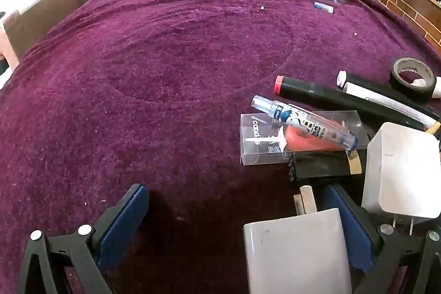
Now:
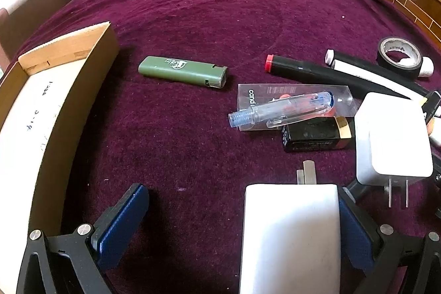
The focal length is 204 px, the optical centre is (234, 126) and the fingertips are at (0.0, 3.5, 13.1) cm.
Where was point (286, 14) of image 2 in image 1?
[297, 31]
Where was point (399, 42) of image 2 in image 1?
[412, 62]
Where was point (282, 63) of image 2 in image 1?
[292, 86]
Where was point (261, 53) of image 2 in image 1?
[270, 73]
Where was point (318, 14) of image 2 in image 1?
[330, 31]
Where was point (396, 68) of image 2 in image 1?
[409, 90]
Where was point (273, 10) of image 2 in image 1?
[284, 26]
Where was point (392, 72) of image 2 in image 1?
[405, 95]
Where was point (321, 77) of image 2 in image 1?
[332, 102]
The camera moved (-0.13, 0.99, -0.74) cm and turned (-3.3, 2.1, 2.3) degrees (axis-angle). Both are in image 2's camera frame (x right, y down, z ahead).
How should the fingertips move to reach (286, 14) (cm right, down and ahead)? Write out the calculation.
Match in image 1: (297, 31)
Lens distortion: too large to triangulate
Depth ~ 22.0 cm
Right of the camera ~ 6.5 cm
Down from the camera ~ -13.9 cm
From the fingertips = (right, down, depth) - fingertips = (6.5, -13.9, 22.0) - (0.0, 3.5, 13.1) = (6.5, -17.4, 8.9) cm
Between the fingers? no
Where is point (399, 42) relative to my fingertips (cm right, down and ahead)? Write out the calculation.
Match in image 1: (412, 62)
Lens distortion: too large to triangulate
Depth ~ 16.1 cm
Right of the camera ~ 18.9 cm
Down from the camera ~ -9.7 cm
From the fingertips = (right, down, depth) - fingertips = (18.9, -9.7, 16.1) - (0.0, 3.5, 13.1) = (18.9, -13.2, 3.0) cm
Between the fingers? no
